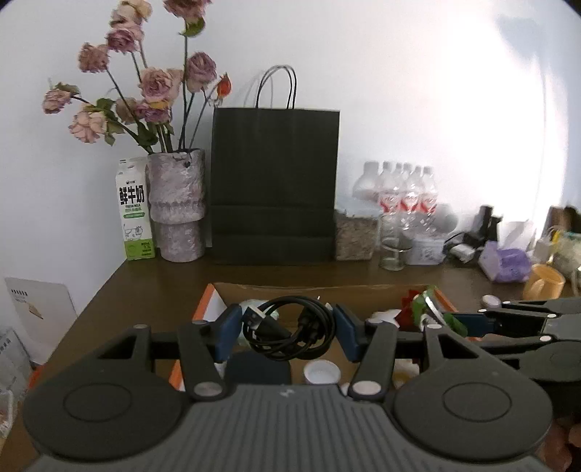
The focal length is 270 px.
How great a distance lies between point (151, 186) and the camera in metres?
0.512

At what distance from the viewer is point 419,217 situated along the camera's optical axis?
656mm

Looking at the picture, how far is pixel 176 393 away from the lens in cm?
5.4

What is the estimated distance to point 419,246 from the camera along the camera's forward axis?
596 mm

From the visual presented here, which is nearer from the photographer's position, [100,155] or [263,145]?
[263,145]

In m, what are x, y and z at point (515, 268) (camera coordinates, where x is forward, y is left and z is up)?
(0.504, -0.573, -0.064)

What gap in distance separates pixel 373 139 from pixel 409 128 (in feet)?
0.365

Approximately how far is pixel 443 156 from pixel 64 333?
4.782ft

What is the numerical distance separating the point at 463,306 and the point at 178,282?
564 mm

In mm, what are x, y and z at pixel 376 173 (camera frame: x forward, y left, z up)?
(646, -223, 176)

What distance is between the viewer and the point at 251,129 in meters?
0.500

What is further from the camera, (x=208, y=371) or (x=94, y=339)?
(x=94, y=339)

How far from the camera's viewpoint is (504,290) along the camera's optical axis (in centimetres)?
48.3

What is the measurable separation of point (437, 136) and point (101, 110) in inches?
31.65

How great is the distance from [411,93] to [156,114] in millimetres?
605

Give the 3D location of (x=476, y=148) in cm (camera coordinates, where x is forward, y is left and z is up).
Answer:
(64.3, -57.4, 28.7)

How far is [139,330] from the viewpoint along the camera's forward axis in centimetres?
8.5

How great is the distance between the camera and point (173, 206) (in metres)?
0.520

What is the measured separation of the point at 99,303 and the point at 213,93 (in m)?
0.422

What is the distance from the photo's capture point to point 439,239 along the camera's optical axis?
1.972 ft

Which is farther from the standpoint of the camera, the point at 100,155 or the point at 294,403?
the point at 100,155

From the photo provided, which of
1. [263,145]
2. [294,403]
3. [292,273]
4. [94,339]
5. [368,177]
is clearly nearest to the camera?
[294,403]

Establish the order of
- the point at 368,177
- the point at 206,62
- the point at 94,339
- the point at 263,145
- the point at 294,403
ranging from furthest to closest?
the point at 368,177 → the point at 263,145 → the point at 206,62 → the point at 94,339 → the point at 294,403
